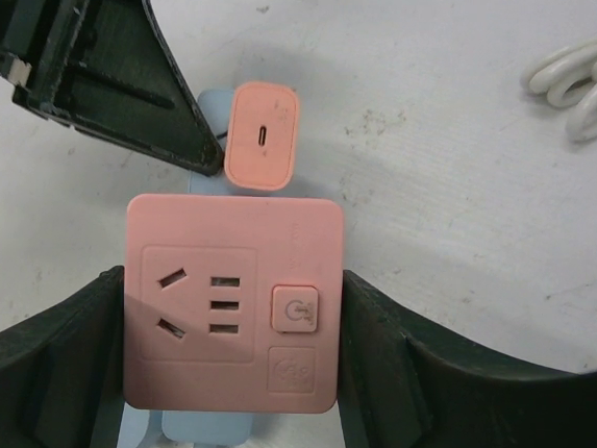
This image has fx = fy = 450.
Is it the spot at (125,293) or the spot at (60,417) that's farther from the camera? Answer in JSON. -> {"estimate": "spot at (125,293)"}
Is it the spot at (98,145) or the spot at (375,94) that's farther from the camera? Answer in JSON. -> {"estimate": "spot at (98,145)"}
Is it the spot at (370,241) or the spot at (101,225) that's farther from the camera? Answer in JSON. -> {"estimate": "spot at (101,225)"}
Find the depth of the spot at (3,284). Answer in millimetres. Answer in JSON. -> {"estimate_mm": 323}
